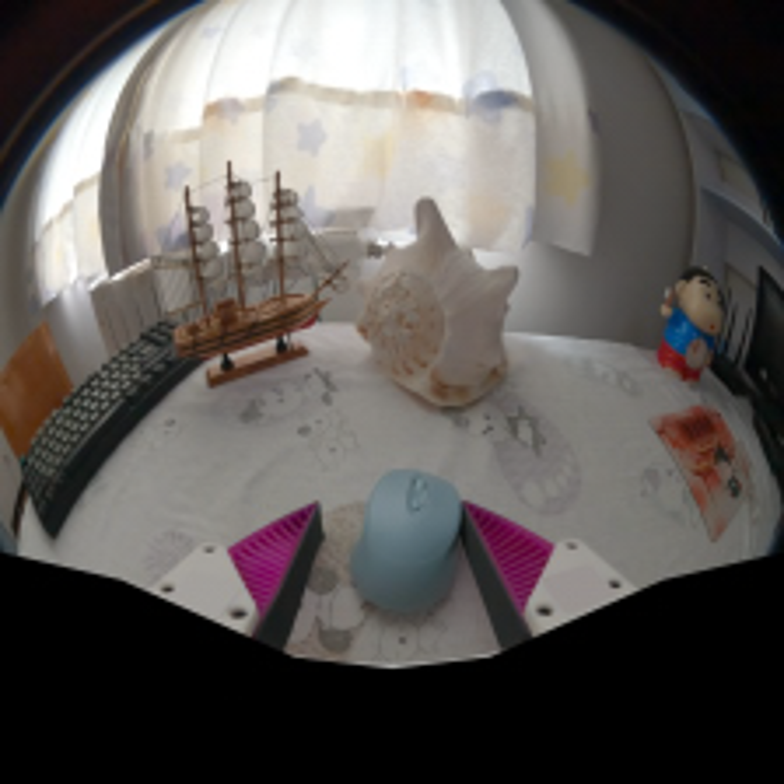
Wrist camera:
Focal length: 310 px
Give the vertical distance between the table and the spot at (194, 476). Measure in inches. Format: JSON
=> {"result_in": 0.0}
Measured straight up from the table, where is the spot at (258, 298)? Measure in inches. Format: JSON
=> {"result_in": 3.3}
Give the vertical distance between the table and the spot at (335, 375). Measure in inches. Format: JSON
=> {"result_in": 0.0}
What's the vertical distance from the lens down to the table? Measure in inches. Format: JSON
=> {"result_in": 7.5}
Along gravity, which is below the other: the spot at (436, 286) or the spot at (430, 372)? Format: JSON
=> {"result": "spot at (430, 372)"}
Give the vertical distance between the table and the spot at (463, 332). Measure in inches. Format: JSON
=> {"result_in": 2.8}
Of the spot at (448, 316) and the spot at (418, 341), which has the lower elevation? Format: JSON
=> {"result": "spot at (418, 341)"}
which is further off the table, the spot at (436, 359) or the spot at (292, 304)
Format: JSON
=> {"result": "spot at (292, 304)"}
